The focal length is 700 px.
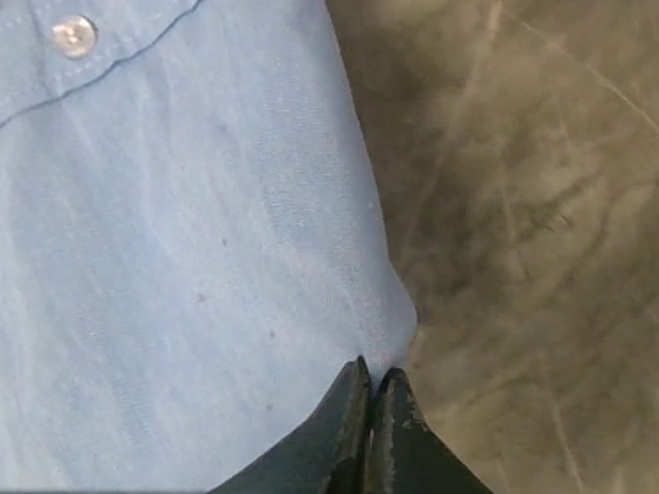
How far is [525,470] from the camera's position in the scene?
0.716 ft

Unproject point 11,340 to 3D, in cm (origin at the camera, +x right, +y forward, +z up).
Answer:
(-10.3, 23.6, -3.1)

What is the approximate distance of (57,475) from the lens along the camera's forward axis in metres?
0.23

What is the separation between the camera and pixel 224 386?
0.742 ft

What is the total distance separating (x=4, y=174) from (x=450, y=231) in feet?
0.47

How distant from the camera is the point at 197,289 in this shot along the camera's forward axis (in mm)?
226

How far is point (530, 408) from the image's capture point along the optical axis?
0.22 metres

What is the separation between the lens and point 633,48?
21.4 centimetres

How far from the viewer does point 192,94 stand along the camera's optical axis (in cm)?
22.4

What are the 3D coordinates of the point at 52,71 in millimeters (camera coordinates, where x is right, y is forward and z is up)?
(-86, 231, 54)

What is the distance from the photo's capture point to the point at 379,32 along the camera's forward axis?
0.753ft

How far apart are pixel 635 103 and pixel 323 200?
10.3 centimetres

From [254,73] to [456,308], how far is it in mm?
97

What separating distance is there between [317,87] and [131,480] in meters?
0.14

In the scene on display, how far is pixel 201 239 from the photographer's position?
225 mm

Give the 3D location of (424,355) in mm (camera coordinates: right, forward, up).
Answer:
(31, 225, -36)

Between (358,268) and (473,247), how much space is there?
4.0 cm

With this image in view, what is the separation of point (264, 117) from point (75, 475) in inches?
5.24
